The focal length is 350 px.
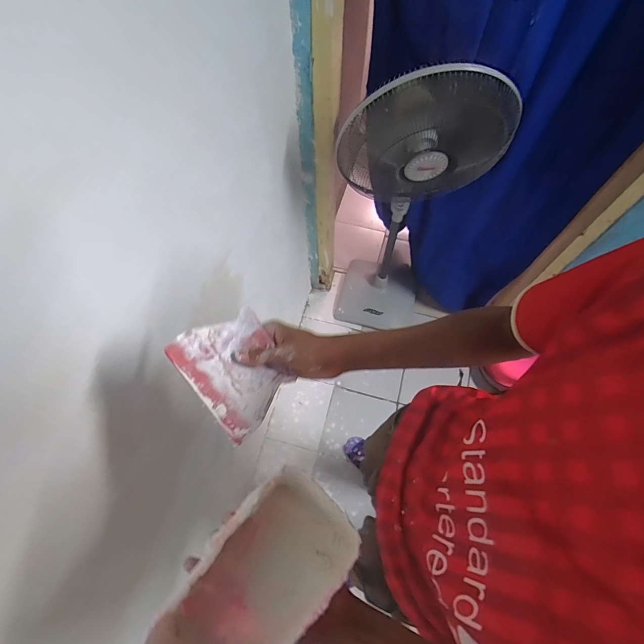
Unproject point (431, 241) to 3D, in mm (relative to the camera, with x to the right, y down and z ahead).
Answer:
(547, -403, 1772)

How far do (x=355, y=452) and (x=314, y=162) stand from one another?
48.57 inches

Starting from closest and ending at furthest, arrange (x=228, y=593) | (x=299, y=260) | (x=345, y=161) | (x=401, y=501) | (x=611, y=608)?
(x=611, y=608) < (x=228, y=593) < (x=401, y=501) < (x=345, y=161) < (x=299, y=260)

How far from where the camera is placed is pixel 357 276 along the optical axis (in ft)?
6.881

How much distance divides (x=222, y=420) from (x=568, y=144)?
143.1 cm

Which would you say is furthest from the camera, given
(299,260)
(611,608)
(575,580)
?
(299,260)

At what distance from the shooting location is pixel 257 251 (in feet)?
5.676

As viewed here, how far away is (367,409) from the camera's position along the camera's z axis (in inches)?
66.08

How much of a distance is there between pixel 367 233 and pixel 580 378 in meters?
2.124

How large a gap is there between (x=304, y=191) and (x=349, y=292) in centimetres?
74.9

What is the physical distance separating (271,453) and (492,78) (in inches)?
59.13

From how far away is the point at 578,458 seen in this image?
22.8 centimetres

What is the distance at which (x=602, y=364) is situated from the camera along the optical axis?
23.3cm

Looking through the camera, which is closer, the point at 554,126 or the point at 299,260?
the point at 554,126

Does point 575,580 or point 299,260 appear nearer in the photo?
point 575,580

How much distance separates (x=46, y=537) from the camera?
34.08 inches

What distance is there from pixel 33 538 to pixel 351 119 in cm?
126.9

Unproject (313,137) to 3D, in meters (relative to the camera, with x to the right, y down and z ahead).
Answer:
(-0.027, -0.586, 1.127)

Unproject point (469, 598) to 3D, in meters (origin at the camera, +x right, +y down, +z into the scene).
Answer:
(0.118, 0.222, 0.285)

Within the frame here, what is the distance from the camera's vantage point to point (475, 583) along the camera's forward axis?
0.293m

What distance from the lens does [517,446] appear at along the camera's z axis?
0.928 feet

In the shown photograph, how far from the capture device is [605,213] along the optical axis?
1127 mm

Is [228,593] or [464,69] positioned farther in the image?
[464,69]
